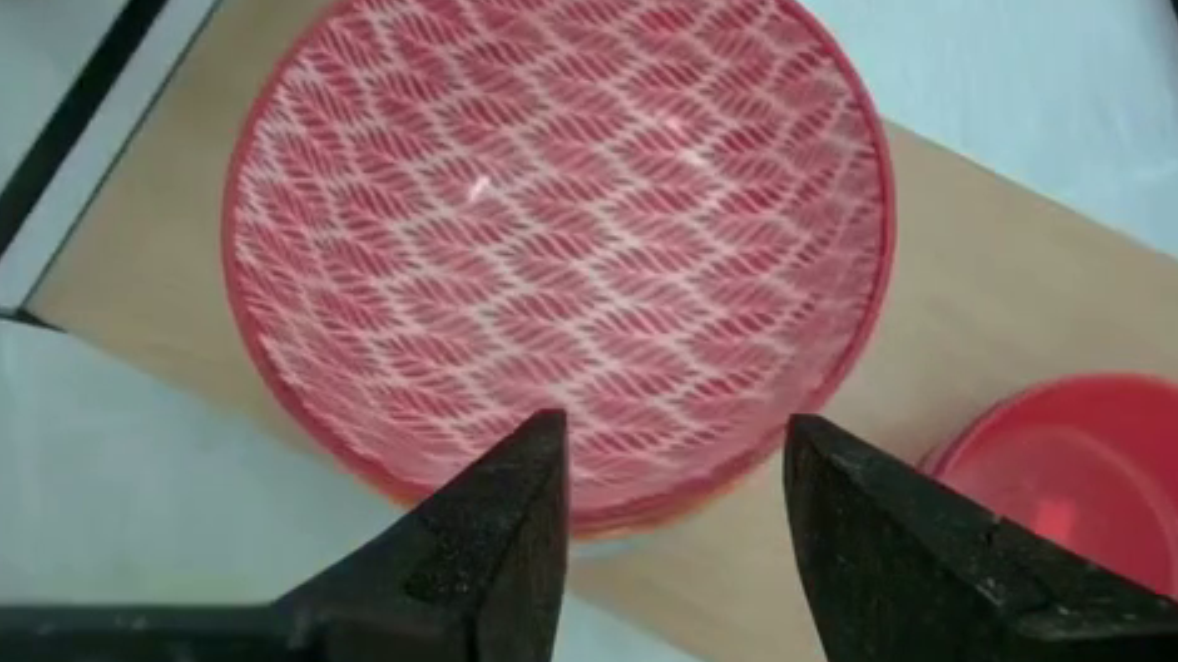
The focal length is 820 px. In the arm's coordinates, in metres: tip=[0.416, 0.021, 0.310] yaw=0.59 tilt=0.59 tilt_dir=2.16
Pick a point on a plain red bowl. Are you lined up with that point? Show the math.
Plain red bowl: at (1136, 475)
Where the gripper would land: (655, 461)
Error right in the picture ≈ 0.162 m
Error up in the picture ≈ 0.001 m
Picture right, in the arm's axes = (cos(yaw), sin(yaw)) = (cos(0.59), sin(0.59)) = (0.831, 0.556)
Picture up, in the arm's axes = (-sin(yaw), cos(yaw)) = (-0.556, 0.831)
Move = error right * picture right + error up * picture up = 0.162 * (0.831, 0.556) + 0.001 * (-0.556, 0.831) = (0.134, 0.091) m
Target = tip + move = (0.416, 0.021) + (0.134, 0.091) = (0.550, 0.112) m
Distance to move = sqrt(0.134^2 + 0.091^2) = 0.162 m
Lined up (within 0.02 m)? 0.162 >= 0.02, so no
